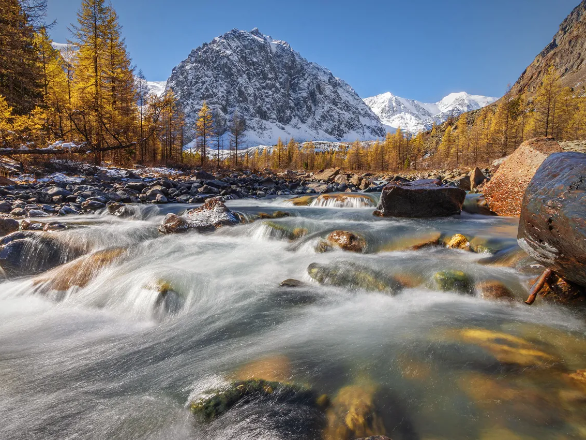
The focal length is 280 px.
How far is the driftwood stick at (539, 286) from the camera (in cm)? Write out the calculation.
Endpoints: (549, 268), (526, 304)
True size: about 46.1 cm
Size in pixels = sqrt((549 - 526)^2 + (304 - 268)^2) = 43 px
Distance = focal length * true size / size in pixels = 280 * 46.1 / 43 = 300.2 cm
